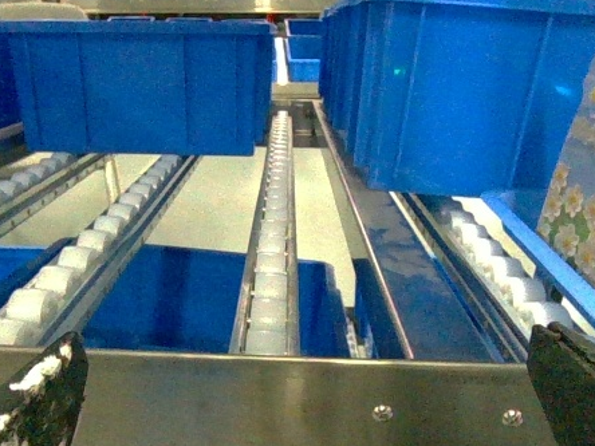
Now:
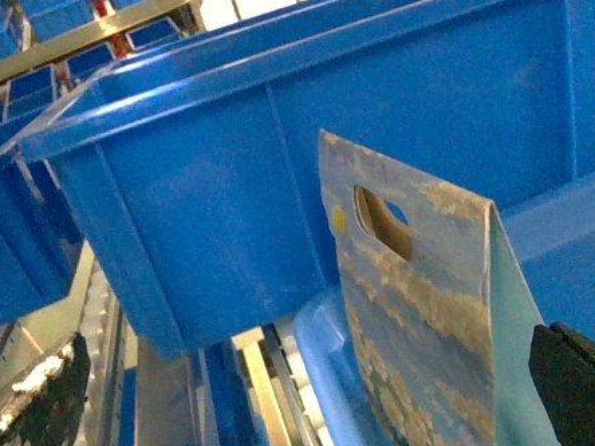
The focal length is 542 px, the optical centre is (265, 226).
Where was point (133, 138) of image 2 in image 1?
[448, 17]
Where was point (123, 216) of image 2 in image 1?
[411, 67]
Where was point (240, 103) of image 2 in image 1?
[525, 26]
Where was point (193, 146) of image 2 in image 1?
[479, 41]
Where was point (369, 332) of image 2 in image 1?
[577, 179]
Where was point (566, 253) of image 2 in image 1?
out of view
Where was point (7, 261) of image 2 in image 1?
[225, 107]
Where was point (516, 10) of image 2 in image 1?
out of view
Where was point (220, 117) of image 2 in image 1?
[507, 29]
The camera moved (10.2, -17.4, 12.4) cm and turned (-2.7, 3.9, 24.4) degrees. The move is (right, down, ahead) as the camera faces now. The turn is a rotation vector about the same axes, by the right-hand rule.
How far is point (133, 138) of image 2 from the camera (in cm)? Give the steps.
Match in image 1: (448, 17)
Lens distortion: small
With the camera's turn undone = (448, 17) rotated by (2.7, -3.9, -24.4) degrees = (305, -59)
Parallax in y = -59 - 138 = -197 px
Pixels from centre = -59 - 226 = -285 px
Depth = (focal length × move down - pixels from centre × move ahead) / parallax = (542 × (-17.4) - (-285) × 12.4) / (-197) = (-9430.8 - (-3534)) / (-197) = -5896.8 / (-197) = 29.9 cm
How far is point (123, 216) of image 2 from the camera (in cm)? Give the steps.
Match in image 1: (411, 67)
Lens distortion: small
With the camera's turn undone = (411, 67) rotated by (2.7, -3.9, -24.4) degrees = (291, 3)
Parallax in y = 3 - 216 = -213 px
Pixels from centre = 3 - 226 = -223 px
Depth = (focal length × move down - pixels from centre × move ahead) / parallax = (542 × (-17.4) - (-223) × 12.4) / (-213) = (-9430.8 - (-2765.2)) / (-213) = -6665.6 / (-213) = 31.3 cm
